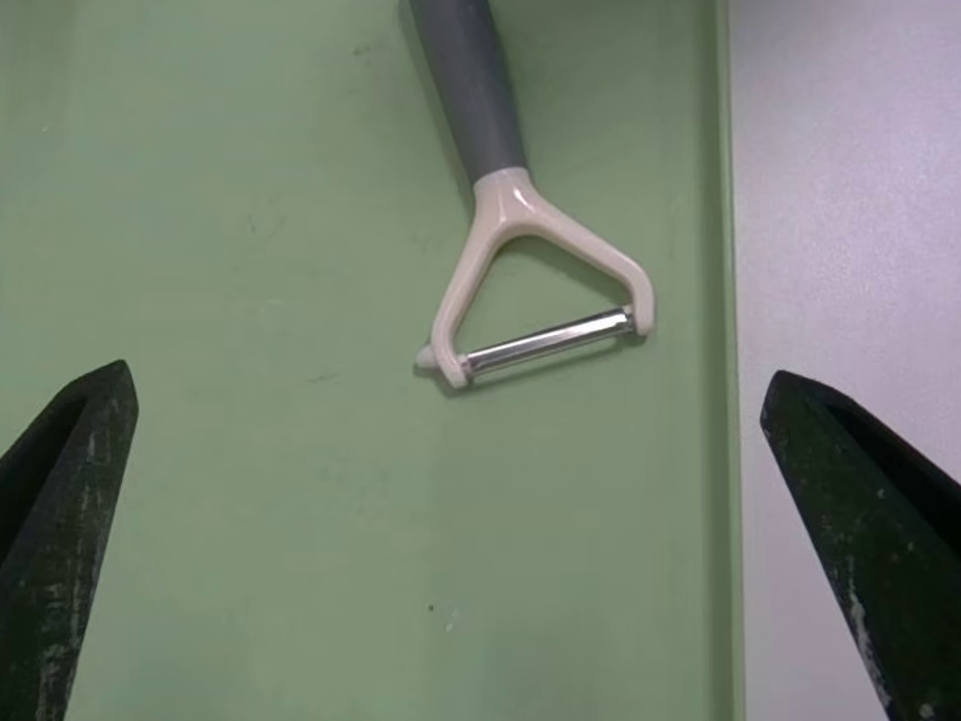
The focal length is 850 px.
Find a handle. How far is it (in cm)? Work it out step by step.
Pixel: (452, 25)
Edge pixels: (429, 66), (500, 46)
Apparent span = sqrt((500 - 429)**2 + (66 - 46)**2) = 74 px
Physical span ~ 2.2 cm
Depth = focal length * physical span / apparent span = 850 * 2.2 / 74 = 25.3 cm
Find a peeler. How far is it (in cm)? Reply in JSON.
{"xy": [516, 213], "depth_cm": 24.9}
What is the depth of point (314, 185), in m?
0.280
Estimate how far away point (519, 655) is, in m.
0.246
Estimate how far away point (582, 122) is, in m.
0.260
